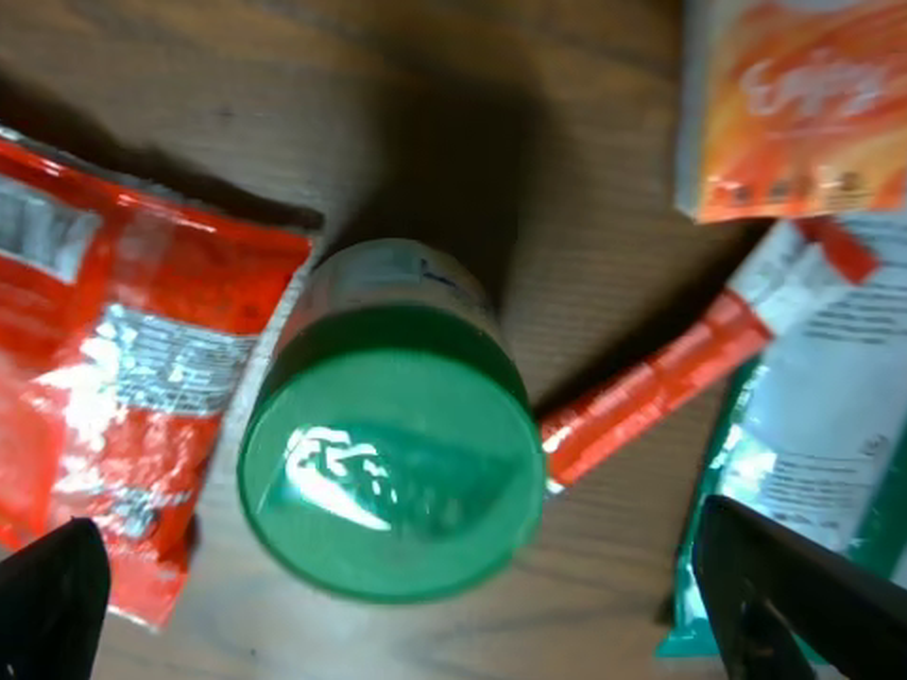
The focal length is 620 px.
Question: Which horizontal direction does the green-lidded jar take toward the red snack bag at (x=112, y=289) in this image, right or left?
Answer: left

Question: in the image, relative to the green-lidded jar, is the barcode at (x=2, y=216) left or right?
Answer: left

Question: To reach the barcode, which vertical direction in the picture must the green-lidded jar travel?
Answer: up

Question: If the red snack bag at (x=112, y=289) were slid to the green-lidded jar, which way would it move in the image, down or up?
Answer: down

